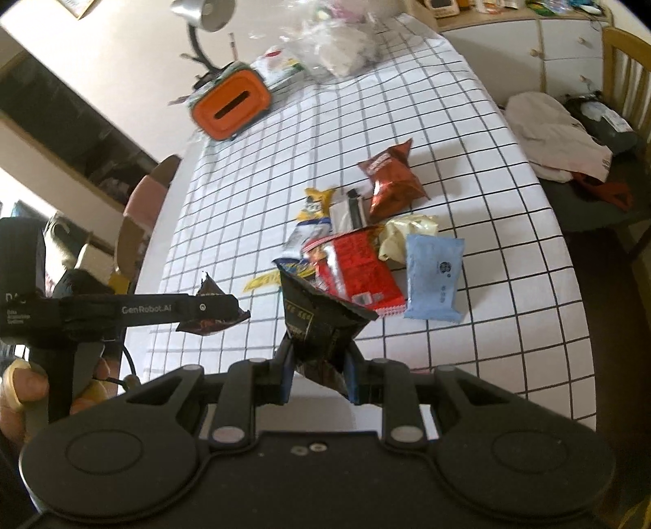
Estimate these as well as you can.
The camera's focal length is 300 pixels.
In this image, the depth of the spot at (x=372, y=440) is roughly 2.2 inches.
Measured point to point, the spot at (x=118, y=308) and the spot at (x=241, y=22) are 41.2 inches apart.
In the real scene, the spot at (x=279, y=259) and the spot at (x=147, y=217) are separated by 26.2 inches, point to point.
From the lens, the spot at (x=147, y=217) is about 32.6 inches away.
From the viewpoint of this photo, the spot at (x=279, y=259) is 15.8 inches away.
